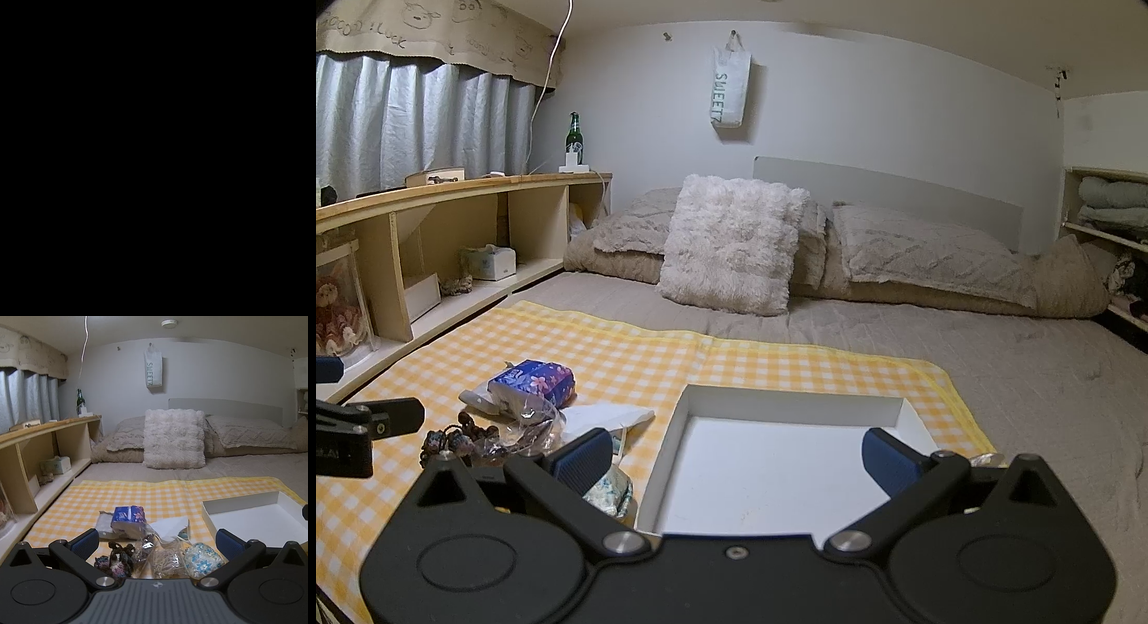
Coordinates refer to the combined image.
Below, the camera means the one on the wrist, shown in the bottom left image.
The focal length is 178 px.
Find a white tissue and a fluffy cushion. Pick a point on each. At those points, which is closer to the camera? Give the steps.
White tissue: pixel (171, 525), depth ≈ 48.3 cm
Fluffy cushion: pixel (174, 441), depth ≈ 94.2 cm
Comparison: 48.3 < 94.2
Answer: white tissue
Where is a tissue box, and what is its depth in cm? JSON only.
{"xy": [59, 464], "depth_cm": 83.8}
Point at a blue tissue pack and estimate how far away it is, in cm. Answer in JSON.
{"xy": [128, 517], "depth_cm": 43.2}
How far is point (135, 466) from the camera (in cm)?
104.8
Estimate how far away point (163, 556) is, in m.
0.354
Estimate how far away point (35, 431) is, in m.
0.495
